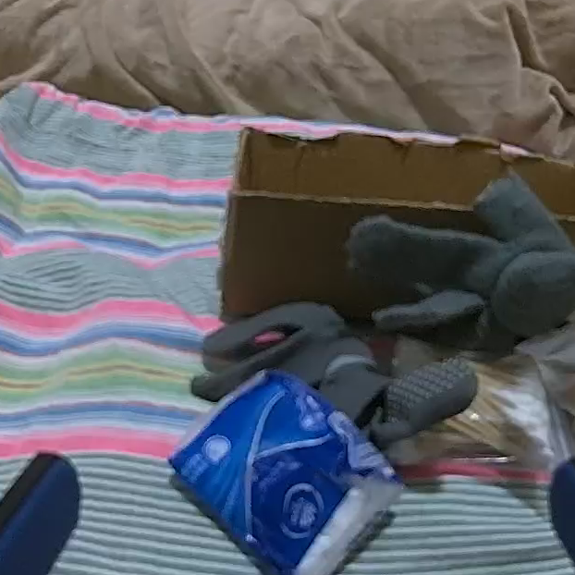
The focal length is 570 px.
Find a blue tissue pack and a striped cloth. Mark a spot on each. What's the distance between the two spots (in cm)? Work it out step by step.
Blue tissue pack: at (287, 483), depth: about 19.7 cm
Striped cloth: at (19, 298), depth: about 29.9 cm
Offset in the image plane: about 17.4 cm
Depth offset = 29.9 - 19.7 = 10.2 cm
Distance = sqrt(offset in the image plane^2 + depth offset^2) = sqrt(17.4^2 + 10.2^2) = 20.2 cm
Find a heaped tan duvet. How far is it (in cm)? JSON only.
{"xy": [361, 11], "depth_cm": 51.3}
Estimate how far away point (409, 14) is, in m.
0.50
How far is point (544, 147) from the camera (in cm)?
52.0
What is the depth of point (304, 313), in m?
0.27
